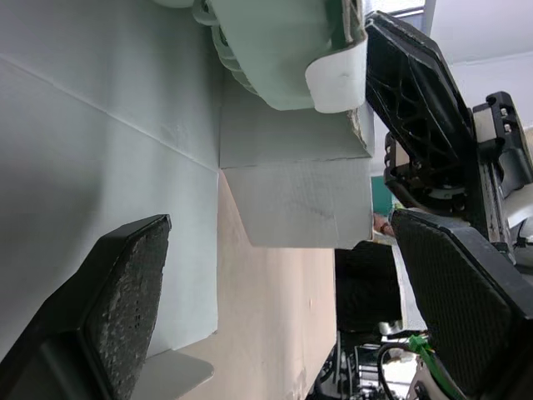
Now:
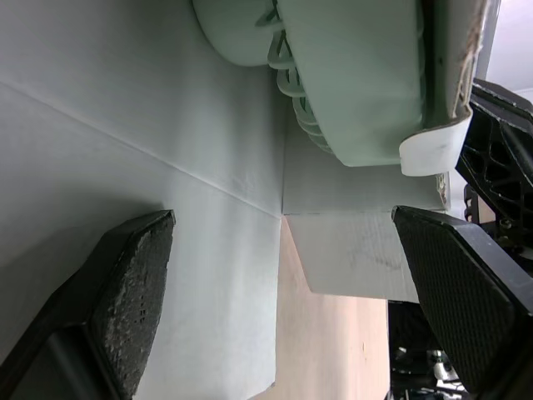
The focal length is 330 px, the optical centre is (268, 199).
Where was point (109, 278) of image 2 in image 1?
on the gripper
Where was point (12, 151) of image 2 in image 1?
out of view
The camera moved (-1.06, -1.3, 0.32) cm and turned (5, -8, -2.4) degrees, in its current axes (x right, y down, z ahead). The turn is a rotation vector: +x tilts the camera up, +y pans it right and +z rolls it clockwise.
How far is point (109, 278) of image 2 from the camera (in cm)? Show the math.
In image 1: it moves with the camera, so can't triangulate
Depth by eye ≈ 6.1 cm
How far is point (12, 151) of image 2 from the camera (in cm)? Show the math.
In image 1: out of view, so can't triangulate
Depth by eye ≈ 6.4 cm
